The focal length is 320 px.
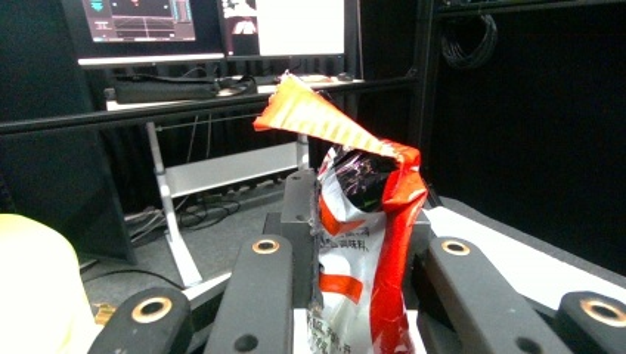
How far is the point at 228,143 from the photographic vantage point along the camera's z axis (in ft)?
5.80

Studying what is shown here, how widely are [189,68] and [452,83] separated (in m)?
1.12

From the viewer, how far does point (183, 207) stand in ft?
6.09

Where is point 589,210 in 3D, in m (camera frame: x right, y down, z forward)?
(0.909, 0.108, 1.044)

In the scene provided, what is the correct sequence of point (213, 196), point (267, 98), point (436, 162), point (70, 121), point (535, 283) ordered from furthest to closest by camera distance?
point (213, 196)
point (436, 162)
point (267, 98)
point (70, 121)
point (535, 283)

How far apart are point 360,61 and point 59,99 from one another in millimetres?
1075

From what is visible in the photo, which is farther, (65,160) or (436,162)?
(436,162)

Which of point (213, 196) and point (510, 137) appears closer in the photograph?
point (510, 137)

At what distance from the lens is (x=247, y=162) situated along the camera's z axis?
1686 mm

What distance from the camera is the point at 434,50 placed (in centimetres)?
128.4

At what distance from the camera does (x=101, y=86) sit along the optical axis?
1246 millimetres

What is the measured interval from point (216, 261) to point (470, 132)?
1.25m

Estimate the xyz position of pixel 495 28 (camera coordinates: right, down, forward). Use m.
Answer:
(0.656, -0.535, 1.145)

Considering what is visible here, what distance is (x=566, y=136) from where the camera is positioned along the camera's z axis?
1.05 meters

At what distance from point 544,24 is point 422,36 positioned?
397 mm

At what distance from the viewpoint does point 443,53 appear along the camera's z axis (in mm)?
1324

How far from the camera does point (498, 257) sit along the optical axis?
15.40 inches
